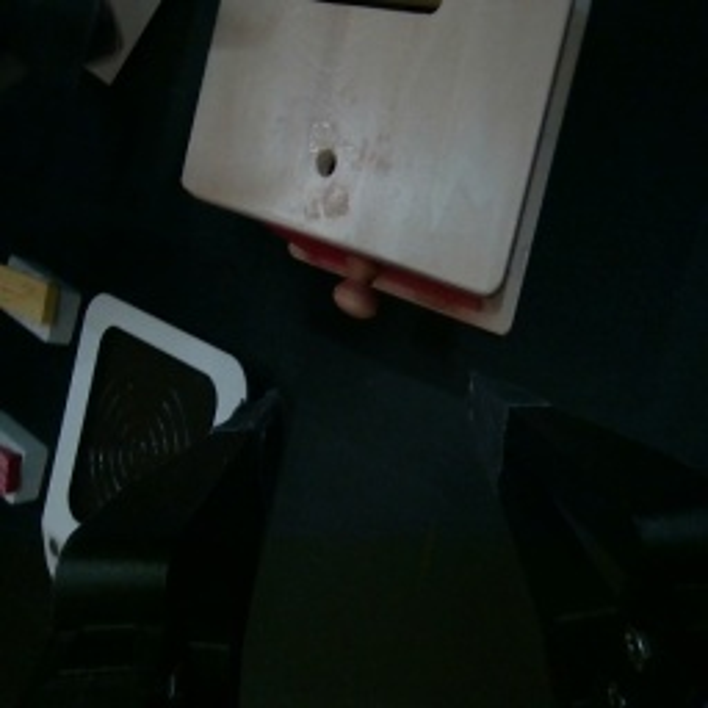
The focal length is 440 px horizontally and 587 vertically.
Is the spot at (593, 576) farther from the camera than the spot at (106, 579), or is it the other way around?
the spot at (593, 576)
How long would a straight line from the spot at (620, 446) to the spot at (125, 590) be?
9.8cm
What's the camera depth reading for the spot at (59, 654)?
6.8cm
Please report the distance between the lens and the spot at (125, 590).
7.0cm
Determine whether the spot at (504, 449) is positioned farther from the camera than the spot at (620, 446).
yes
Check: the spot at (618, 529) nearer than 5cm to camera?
no
